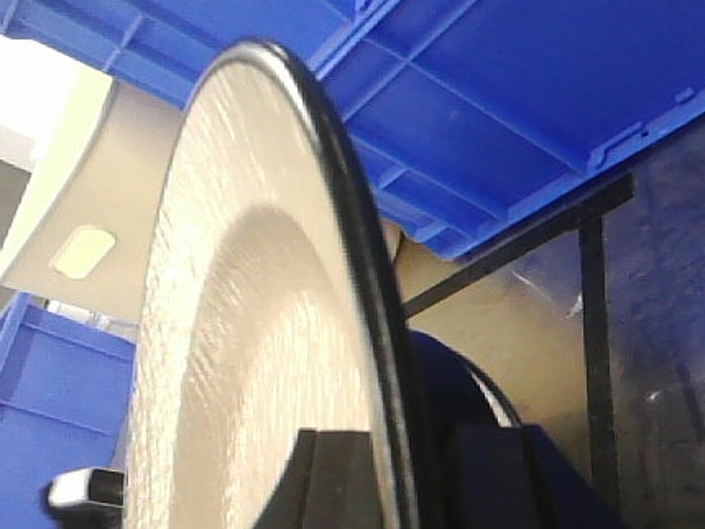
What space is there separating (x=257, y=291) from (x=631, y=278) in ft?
0.83

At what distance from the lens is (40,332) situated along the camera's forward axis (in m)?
1.01

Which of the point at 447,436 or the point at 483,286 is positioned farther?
the point at 483,286

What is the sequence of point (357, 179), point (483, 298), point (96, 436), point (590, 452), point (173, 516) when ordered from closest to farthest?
point (357, 179) → point (173, 516) → point (590, 452) → point (483, 298) → point (96, 436)

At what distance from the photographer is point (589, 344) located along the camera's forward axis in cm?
40.0

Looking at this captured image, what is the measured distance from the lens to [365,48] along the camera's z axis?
0.39 m

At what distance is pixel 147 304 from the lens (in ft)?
0.84

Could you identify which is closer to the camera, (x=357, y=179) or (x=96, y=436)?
(x=357, y=179)

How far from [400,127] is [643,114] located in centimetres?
12.8

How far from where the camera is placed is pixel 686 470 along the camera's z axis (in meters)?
0.32

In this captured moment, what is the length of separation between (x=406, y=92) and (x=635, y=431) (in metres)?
0.20

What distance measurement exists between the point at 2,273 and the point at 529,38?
1.376 feet

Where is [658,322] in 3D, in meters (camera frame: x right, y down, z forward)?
(0.142, 0.027, 0.368)

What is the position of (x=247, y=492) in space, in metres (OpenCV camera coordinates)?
(-0.027, 0.059, 0.213)

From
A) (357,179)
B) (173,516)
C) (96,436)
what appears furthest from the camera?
(96,436)

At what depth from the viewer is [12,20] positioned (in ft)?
1.30

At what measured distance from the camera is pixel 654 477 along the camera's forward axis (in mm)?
334

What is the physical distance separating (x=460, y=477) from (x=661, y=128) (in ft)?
1.13

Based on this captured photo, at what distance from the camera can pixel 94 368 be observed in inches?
40.78

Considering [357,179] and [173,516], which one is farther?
[173,516]

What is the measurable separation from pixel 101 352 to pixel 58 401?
0.08 metres

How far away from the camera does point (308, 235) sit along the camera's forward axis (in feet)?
0.50

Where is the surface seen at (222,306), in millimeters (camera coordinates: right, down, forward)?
(-34, 11, 217)
